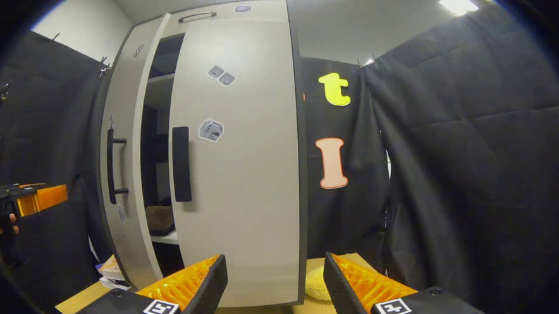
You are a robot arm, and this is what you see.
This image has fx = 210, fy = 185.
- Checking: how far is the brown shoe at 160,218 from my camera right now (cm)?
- Somewhere near 41.2 centimeters.
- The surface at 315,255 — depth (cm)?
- It's roughly 103.1 centimeters from the lens.
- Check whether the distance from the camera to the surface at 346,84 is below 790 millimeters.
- No.
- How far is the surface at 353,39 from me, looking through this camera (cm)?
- Roughly 111.2 centimeters from the viewpoint.
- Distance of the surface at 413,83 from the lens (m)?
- Its depth is about 0.799 meters.
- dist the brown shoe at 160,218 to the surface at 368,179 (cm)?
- I'd say 104.9 centimeters.
